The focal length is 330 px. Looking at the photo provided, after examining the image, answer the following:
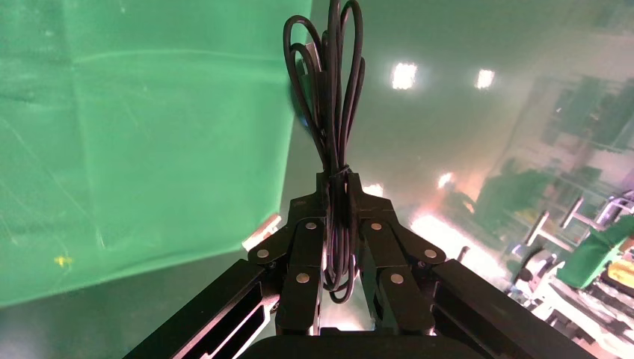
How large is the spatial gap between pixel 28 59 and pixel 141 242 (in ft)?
0.775

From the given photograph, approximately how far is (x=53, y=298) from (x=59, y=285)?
2.1cm

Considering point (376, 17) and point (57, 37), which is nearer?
point (57, 37)

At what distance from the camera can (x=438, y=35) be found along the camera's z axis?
537 mm

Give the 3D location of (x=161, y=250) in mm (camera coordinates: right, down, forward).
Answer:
(-218, 94, 449)

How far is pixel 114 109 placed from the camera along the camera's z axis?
1.083ft

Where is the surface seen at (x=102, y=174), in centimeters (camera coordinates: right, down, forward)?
(-23.7, -0.9, 35.5)

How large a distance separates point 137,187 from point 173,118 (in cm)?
9.4

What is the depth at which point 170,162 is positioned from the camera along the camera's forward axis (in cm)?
39.3

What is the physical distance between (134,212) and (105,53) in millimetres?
186

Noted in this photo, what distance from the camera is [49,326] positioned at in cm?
40.3

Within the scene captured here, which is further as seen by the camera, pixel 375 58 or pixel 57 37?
pixel 375 58

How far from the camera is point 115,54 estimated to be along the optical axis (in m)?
0.308

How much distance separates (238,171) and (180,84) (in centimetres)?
14.4

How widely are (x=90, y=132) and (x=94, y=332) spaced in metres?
0.294

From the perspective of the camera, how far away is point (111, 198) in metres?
0.373

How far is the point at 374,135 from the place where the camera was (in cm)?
56.6

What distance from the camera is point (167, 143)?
1.246 ft

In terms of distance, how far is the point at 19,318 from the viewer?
0.376 meters

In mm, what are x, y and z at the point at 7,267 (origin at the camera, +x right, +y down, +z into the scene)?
(-330, 89, 342)

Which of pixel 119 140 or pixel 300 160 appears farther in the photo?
pixel 300 160
